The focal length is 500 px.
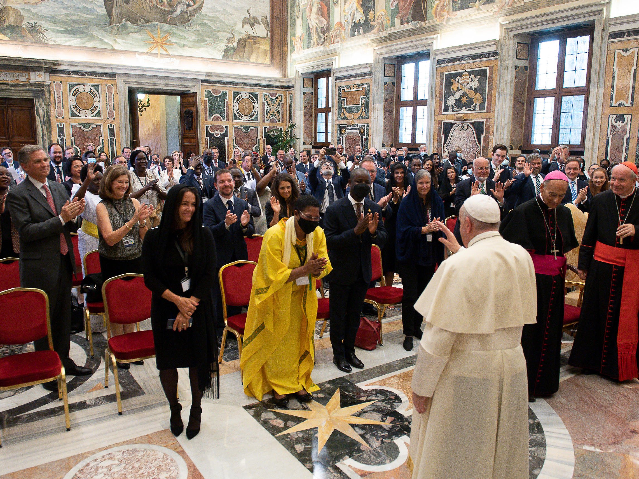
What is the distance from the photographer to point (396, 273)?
8.22m

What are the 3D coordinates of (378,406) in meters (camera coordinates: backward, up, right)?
(-3.96, -1.32, 0.47)

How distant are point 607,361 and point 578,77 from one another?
878 cm

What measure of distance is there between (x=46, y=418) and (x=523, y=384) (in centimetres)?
339

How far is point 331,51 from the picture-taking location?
56.2 ft

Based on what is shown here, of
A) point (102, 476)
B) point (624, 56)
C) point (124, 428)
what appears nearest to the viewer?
point (102, 476)

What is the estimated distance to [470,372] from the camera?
90.6 inches

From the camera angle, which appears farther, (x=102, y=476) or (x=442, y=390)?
(x=102, y=476)

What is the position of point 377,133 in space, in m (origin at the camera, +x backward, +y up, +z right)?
(-15.75, 3.35, 1.83)

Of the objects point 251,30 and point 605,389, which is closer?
point 605,389

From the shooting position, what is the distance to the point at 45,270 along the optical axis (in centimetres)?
411

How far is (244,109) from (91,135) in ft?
18.2

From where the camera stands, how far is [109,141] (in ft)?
54.8

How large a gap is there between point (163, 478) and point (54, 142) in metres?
15.3

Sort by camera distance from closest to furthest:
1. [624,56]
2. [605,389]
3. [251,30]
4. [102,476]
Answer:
[102,476]
[605,389]
[624,56]
[251,30]

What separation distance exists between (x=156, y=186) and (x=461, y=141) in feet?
31.6

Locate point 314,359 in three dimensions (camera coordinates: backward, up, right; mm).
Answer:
(-4787, -1152, -47)

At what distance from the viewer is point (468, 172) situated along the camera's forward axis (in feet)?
36.5

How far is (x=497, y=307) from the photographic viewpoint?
7.52 feet

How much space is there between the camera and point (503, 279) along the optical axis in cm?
230

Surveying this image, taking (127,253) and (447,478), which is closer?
(447,478)

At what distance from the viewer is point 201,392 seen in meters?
3.57

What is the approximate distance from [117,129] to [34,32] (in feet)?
11.6
